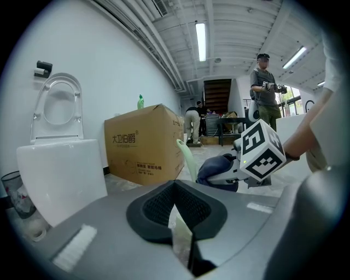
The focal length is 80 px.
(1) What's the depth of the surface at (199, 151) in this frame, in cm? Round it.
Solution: 190
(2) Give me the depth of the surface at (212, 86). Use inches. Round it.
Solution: 124
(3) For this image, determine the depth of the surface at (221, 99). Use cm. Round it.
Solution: 356
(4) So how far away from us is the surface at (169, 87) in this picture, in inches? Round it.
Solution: 107
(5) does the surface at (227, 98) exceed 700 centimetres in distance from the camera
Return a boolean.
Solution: False
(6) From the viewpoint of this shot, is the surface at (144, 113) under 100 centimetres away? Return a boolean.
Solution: True
